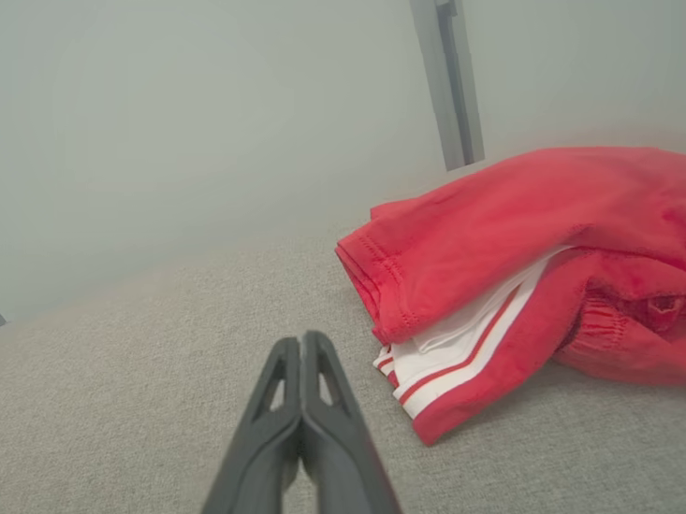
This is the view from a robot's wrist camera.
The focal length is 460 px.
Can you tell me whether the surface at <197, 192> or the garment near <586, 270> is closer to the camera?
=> garment near <586, 270>
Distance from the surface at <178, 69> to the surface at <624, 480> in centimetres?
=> 76.6
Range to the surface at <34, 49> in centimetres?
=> 69.6
